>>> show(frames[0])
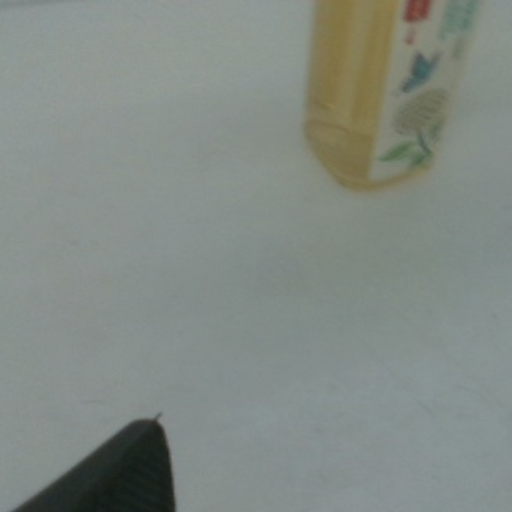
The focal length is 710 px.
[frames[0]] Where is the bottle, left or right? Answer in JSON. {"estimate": "right"}
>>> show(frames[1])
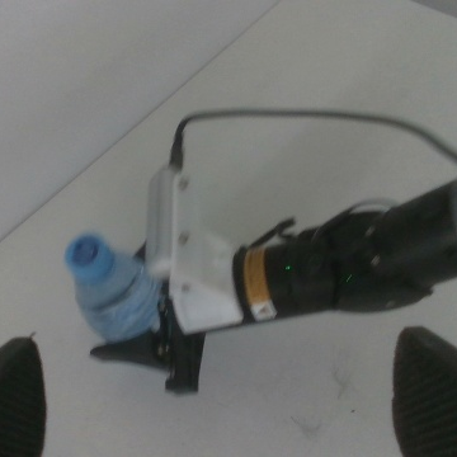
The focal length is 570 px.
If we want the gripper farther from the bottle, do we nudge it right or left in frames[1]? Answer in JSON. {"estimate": "right"}
